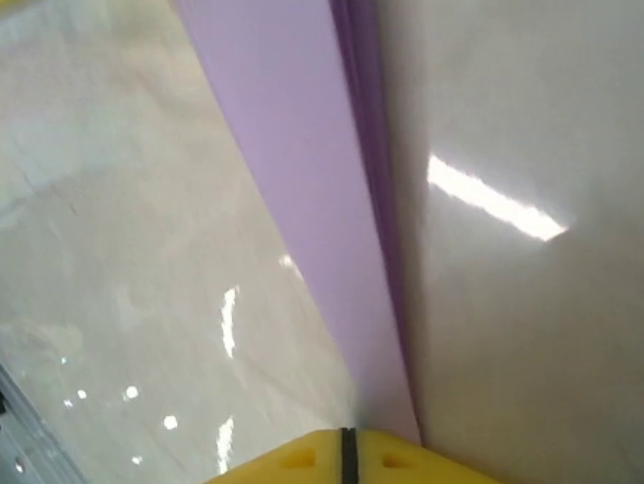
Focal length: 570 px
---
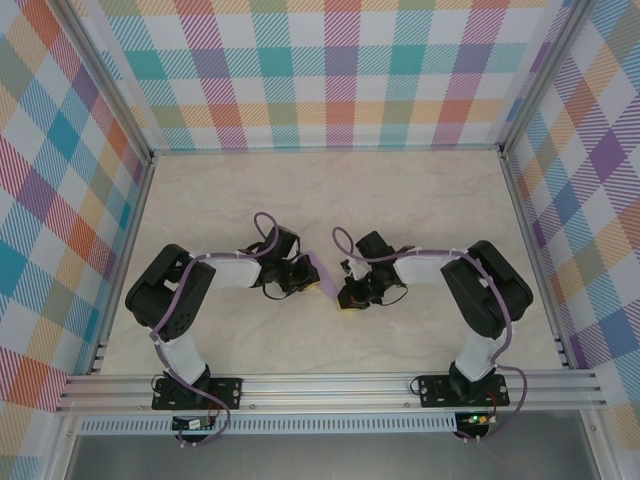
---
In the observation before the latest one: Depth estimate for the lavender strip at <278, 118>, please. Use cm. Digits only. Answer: 8.0
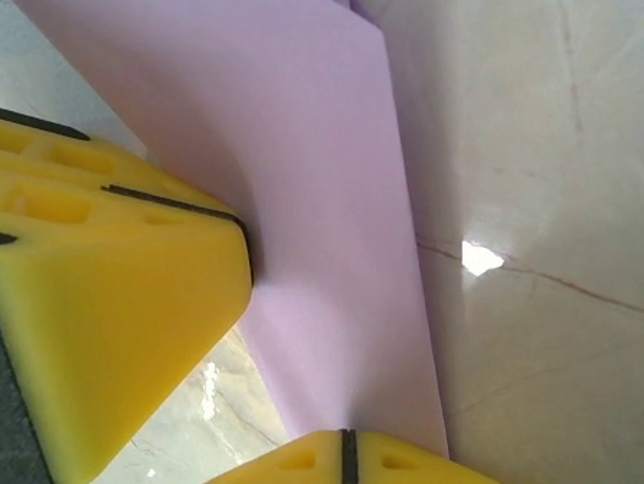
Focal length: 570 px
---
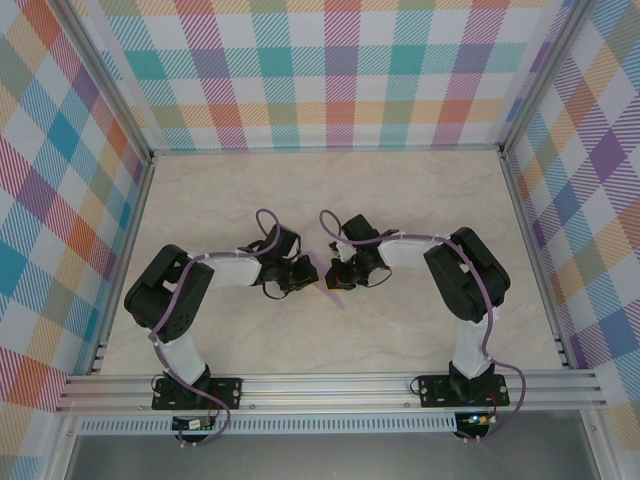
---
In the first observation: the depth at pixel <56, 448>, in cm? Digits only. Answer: 27.2
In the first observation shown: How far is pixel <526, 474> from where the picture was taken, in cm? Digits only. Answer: 7.1
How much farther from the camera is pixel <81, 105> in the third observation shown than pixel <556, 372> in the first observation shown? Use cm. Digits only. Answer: 5.8
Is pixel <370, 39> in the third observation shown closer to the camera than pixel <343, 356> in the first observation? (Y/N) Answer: Y
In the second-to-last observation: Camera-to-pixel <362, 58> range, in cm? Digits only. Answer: 6.8
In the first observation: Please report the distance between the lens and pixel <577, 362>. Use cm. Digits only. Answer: 6.0
